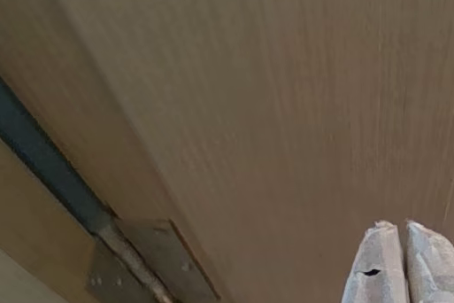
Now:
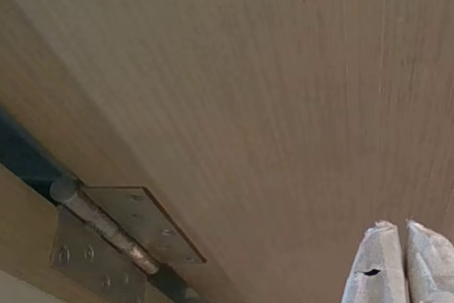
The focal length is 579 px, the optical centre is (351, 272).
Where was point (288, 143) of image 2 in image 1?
[299, 176]
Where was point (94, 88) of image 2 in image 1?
[139, 125]
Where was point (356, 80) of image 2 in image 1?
[357, 117]
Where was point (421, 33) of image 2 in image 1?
[409, 77]
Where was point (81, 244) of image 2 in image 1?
[110, 272]
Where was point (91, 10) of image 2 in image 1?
[146, 58]
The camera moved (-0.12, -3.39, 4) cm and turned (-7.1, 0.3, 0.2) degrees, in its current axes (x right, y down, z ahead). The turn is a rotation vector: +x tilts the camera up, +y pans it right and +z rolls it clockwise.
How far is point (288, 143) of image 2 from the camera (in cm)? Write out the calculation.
Match in image 1: (299, 176)
Lens distortion: small
Without the rotation = (299, 176) rotated by (7.1, -0.3, -0.2) degrees = (294, 100)
Parallax in y = 100 − 143 = -43 px
Pixels from centre = 100 − 272 = -172 px
Depth = (focal length × move down − pixels from centre × move ahead) / parallax = (579 × (-3.39) − (-172) × 4) / (-43) = (-1962.81 − (-688)) / (-43) = -1274.81 / (-43) = 29.6 cm
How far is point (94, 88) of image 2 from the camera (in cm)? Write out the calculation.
Match in image 1: (139, 125)
Lens distortion: small
Without the rotation = (139, 125) rotated by (7.1, -0.3, -0.2) degrees = (126, 46)
Parallax in y = 46 − 88 = -42 px
Pixels from centre = 46 − 272 = -226 px
Depth = (focal length × move down − pixels from centre × move ahead) / parallax = (579 × (-3.39) − (-226) × 4) / (-42) = (-1962.81 − (-904)) / (-42) = -1058.81 / (-42) = 25.2 cm
